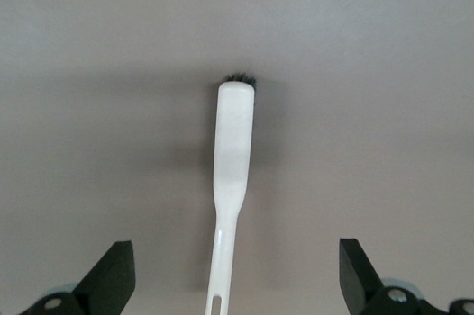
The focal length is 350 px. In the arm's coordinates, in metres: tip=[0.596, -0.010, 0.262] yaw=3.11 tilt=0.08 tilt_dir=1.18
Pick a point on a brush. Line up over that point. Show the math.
Brush: pixel (234, 116)
Where the gripper would land: (254, 126)
Gap right in the image ≈ -0.019 m
Gap up in the image ≈ 0.021 m
Image right, in the arm's axes = (cos(yaw), sin(yaw)) = (cos(3.11), sin(3.11)) = (-1.000, 0.032)
Image up, in the arm's axes = (-sin(yaw), cos(yaw)) = (-0.032, -1.000)
Move = gap right × image right + gap up × image up = -0.019 × (-1.000, 0.032) + 0.021 × (-0.032, -1.000) = (0.018, -0.022) m
Goal = tip + move = (0.596, -0.010) + (0.018, -0.022) = (0.614, -0.032) m
Length of the move = √(0.018² + (-0.022)²) = 0.028 m
Lined up before moving (within 0.02 m)? 0.028 ≥ 0.02, so no
